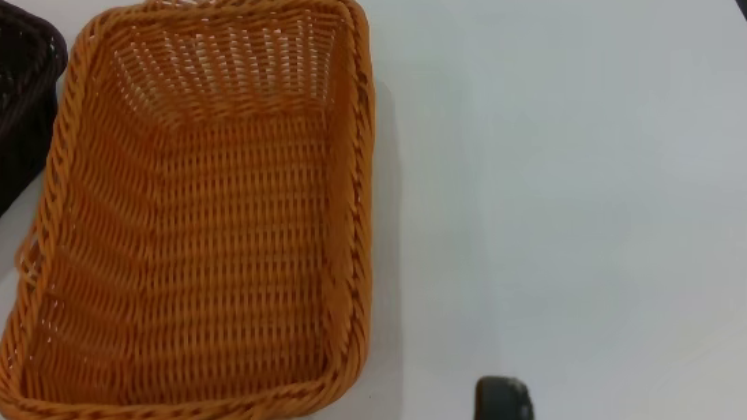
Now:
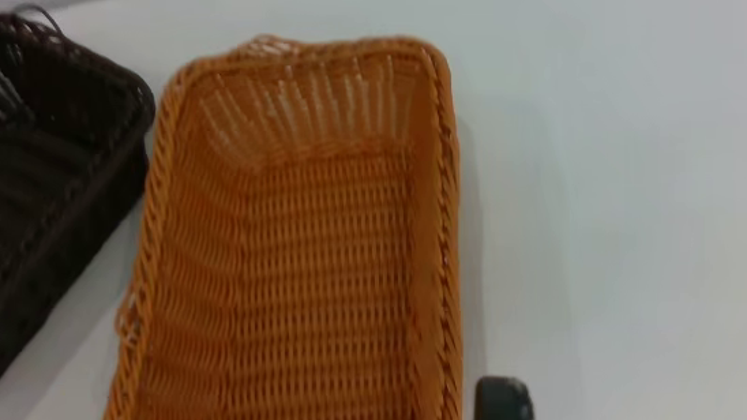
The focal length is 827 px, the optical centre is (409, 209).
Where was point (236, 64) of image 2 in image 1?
[152, 14]
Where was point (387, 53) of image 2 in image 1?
[307, 7]
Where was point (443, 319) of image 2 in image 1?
[353, 250]
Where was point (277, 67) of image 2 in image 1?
[194, 18]
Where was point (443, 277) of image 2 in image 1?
[355, 214]
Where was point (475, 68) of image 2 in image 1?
[396, 35]
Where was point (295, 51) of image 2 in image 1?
[212, 2]
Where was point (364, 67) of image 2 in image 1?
[283, 21]
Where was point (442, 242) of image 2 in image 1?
[355, 181]
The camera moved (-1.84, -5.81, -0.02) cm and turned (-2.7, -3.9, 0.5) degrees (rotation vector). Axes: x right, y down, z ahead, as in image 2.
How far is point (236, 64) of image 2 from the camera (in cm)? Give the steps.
Match in image 1: (152, 14)
Lens distortion: small
Corrected for the turn = (152, 14) rotated by (2.7, 3.9, -0.5) degrees = (208, -22)
Disparity in y = -22 - 64 = -86 px
Pixels from centre = -22 - 209 = -231 px
Depth = (focal length * move down - pixels from centre * move ahead) / disparity = (827 * (-5.81) - (-231) * (-0.02)) / (-86) = (-4804.87 - 4.62) / (-86) = -4809.49 / (-86) = 55.9 cm
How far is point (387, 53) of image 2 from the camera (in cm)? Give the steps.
Match in image 1: (307, 7)
Lens distortion: small
Corrected for the turn = (307, 7) rotated by (2.7, 3.9, -0.5) degrees = (361, -33)
Disparity in y = -33 - 53 = -86 px
Pixels from centre = -33 - 209 = -242 px
Depth = (focal length * move down - pixels from centre * move ahead) / disparity = (827 * (-5.81) - (-242) * (-0.02)) / (-86) = (-4804.87 - 4.84) / (-86) = -4809.71 / (-86) = 55.9 cm
